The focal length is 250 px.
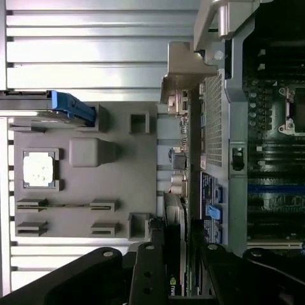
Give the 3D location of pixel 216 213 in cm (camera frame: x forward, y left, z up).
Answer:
(24.7, -6.4, -6.1)

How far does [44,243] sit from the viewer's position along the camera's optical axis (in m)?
0.40

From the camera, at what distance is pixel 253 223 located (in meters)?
0.36

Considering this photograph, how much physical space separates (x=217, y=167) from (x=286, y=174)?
0.16 m

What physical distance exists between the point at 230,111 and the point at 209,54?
132 millimetres

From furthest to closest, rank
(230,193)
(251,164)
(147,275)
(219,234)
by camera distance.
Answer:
(251,164), (219,234), (230,193), (147,275)

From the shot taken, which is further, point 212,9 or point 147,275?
point 212,9

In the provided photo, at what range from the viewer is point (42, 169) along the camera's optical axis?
373 millimetres

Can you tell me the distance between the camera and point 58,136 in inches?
15.21

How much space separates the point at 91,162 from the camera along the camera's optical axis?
0.24 meters

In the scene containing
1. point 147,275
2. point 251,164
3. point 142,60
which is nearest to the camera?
point 147,275

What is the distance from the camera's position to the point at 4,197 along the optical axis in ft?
1.31

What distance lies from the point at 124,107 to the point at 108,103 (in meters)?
0.02

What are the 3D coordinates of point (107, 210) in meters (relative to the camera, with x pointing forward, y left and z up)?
(0.364, 0.064, -0.083)

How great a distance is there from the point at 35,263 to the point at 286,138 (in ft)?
1.42

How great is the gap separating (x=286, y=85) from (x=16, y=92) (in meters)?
0.35

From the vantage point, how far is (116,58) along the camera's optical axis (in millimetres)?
388

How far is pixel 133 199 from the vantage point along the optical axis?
0.39 meters

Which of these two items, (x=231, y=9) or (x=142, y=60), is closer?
(x=231, y=9)

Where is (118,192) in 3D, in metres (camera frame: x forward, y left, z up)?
(0.385, 0.052, -0.061)

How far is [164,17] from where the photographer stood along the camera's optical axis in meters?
0.38

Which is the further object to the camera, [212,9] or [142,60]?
[142,60]

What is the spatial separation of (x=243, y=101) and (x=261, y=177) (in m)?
0.19
